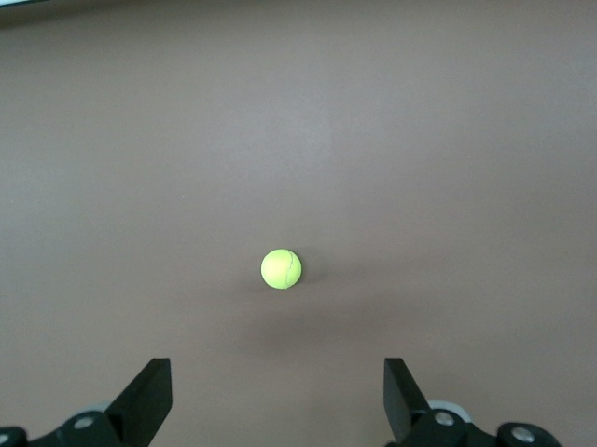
**Question:** Report the depth value at the point at 242,268. [meters] Answer in JSON.
**Answer:** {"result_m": 0.635}

**Question:** Camera-to-point at 543,309 range in meters? Answer in JSON.
**Answer:** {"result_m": 0.625}

**Question:** Let me check the distance from the point at 17,40 to the point at 242,268. [meters] Answer in JSON.
**Answer:** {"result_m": 0.540}

**Question:** What's the range from the camera to the point at 23,53 in meters? Answer in JSON.
**Answer:** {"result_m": 0.608}

**Question:** More than 1 metre between the camera and the point at 185,160? Answer in JSON.
**Answer:** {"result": false}

**Question:** How far off is the point at 130,370 from whoever took this picture in meters? Answer in JSON.
**Answer:** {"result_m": 0.661}

**Question:** Where along the depth axis is the point at 495,293, counting from the camera in meters? Answer in JSON.
**Answer:** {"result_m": 0.625}

